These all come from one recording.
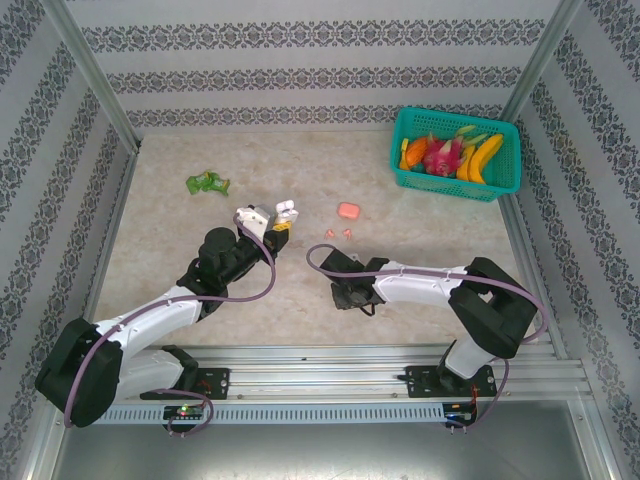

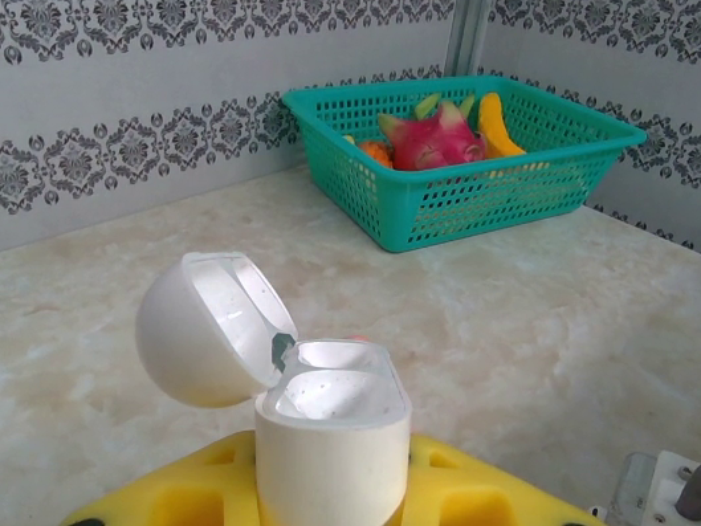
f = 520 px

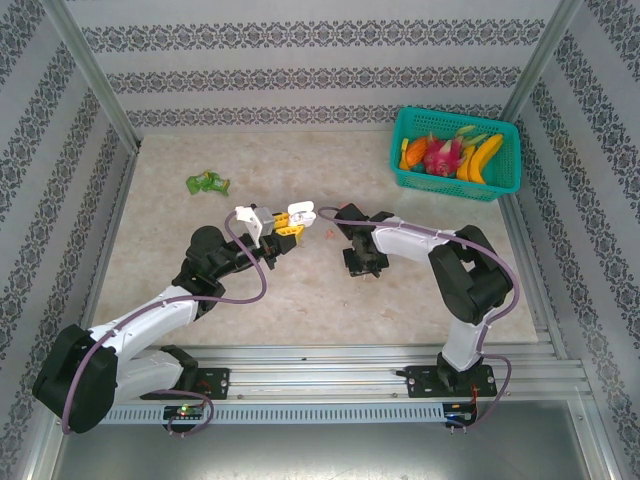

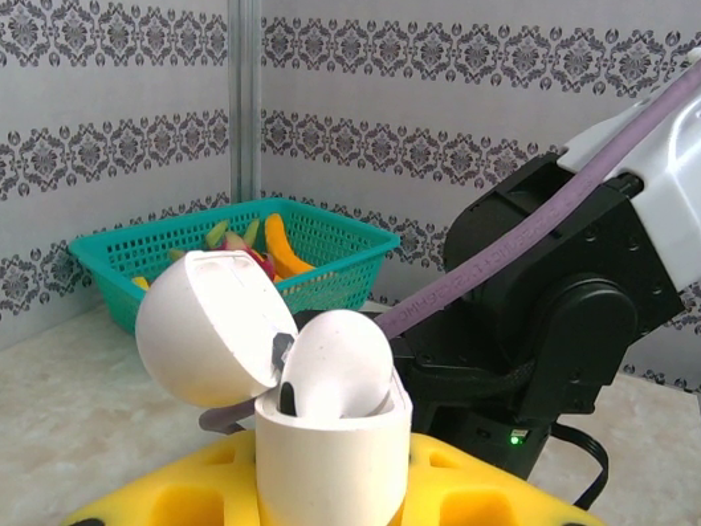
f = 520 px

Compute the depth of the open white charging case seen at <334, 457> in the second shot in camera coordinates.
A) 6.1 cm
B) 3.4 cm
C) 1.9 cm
A

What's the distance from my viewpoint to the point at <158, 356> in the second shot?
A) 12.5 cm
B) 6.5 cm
B

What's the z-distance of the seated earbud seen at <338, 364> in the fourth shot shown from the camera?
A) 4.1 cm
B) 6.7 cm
B

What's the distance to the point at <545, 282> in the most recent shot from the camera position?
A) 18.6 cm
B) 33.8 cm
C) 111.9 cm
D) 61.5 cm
A

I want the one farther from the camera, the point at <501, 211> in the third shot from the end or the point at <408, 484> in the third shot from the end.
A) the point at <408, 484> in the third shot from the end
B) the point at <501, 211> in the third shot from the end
B

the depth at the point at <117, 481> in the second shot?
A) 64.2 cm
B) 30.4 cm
B

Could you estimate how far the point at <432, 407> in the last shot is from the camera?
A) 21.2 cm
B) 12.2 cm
A

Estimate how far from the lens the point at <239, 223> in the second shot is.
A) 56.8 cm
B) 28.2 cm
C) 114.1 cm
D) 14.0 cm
A

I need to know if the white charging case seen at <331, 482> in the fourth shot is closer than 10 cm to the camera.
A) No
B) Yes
B

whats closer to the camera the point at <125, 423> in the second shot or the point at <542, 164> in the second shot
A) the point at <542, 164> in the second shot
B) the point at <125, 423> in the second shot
B

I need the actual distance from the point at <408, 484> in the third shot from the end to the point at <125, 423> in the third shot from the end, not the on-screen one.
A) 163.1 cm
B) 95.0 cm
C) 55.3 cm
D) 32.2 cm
D

